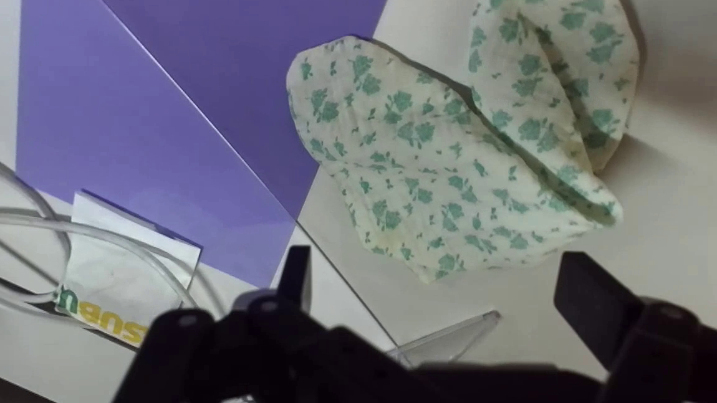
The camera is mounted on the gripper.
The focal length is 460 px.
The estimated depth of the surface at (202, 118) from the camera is 0.37 m.
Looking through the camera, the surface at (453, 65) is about 0.32 m away.
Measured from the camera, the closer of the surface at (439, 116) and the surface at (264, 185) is the surface at (439, 116).
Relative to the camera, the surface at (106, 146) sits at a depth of 0.39 m.
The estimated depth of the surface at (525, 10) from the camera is 0.29 m.
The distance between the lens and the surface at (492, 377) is 0.09 m.
